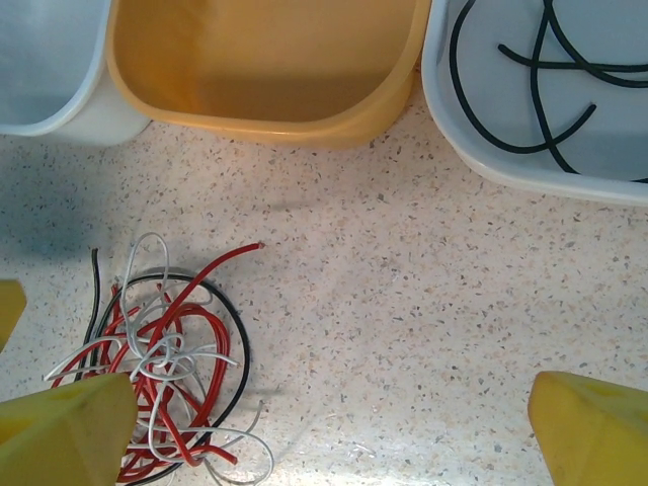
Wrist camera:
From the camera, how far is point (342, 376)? 8.8 in.
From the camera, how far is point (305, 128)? 6.7 in.
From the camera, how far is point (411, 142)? 8.7 in.
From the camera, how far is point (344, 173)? 9.1 in.
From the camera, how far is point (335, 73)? 9.2 in.
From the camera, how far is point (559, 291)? 7.7 in.
